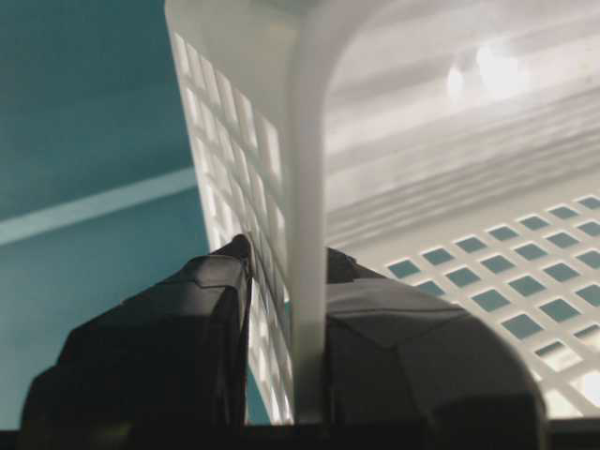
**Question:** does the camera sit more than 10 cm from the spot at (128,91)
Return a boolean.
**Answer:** True

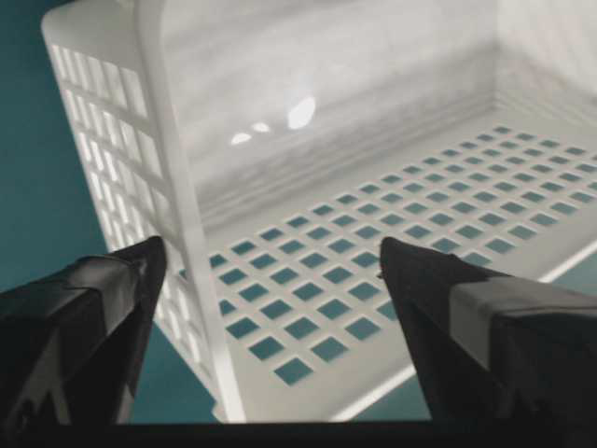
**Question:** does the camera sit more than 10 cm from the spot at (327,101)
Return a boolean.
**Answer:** True

